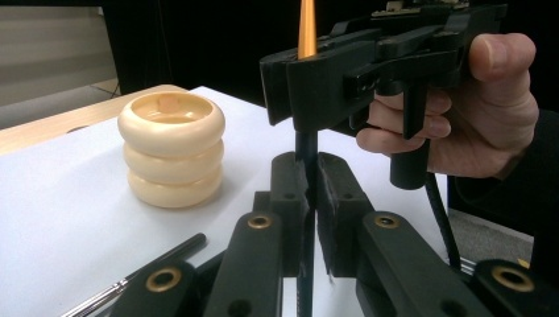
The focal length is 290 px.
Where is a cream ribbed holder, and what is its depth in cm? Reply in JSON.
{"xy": [191, 153], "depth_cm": 27.2}
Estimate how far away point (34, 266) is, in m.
0.23
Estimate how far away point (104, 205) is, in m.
0.29
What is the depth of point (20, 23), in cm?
116.7
